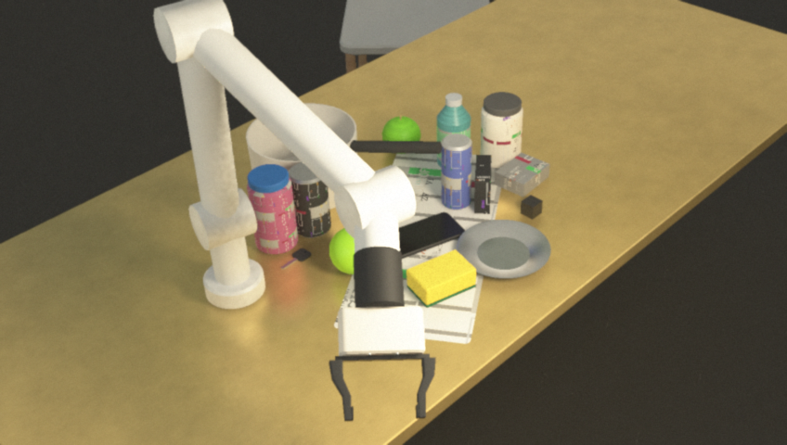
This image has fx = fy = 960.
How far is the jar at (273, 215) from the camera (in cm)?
164.3
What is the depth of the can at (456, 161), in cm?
175.6
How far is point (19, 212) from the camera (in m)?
2.921
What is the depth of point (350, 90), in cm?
207.9
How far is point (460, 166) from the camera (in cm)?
165.6
